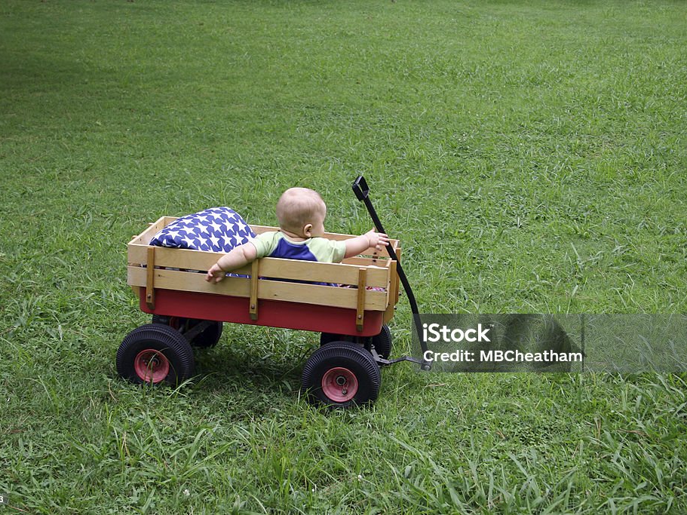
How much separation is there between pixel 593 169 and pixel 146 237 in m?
5.23

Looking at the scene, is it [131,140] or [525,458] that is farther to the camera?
[131,140]

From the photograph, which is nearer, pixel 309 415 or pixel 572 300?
pixel 309 415

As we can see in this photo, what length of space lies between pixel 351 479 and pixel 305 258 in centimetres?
116

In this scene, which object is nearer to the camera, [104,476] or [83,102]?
[104,476]

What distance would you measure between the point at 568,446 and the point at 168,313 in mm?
2113

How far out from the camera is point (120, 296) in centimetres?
526

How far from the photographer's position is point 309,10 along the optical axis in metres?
18.6

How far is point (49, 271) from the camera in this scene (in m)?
5.65

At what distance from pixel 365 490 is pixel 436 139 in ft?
21.0

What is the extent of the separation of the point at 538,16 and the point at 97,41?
9.77 metres

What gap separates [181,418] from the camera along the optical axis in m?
3.88

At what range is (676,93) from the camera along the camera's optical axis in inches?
429

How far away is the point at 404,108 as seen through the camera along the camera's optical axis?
10.6 metres

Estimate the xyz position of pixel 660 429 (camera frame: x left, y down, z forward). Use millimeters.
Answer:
(-1489, 808, 3738)

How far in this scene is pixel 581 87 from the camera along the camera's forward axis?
37.0 feet

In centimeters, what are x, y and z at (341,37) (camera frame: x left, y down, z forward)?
(3, -431, 1552)

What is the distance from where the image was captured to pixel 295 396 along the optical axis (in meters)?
4.19

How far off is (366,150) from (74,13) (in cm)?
1163

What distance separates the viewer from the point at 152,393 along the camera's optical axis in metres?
4.07

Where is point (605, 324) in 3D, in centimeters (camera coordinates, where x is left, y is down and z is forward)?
(-164, 42, 496)

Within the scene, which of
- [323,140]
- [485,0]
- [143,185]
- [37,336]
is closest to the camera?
[37,336]

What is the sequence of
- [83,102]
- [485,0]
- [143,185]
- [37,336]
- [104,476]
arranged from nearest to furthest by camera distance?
[104,476] < [37,336] < [143,185] < [83,102] < [485,0]
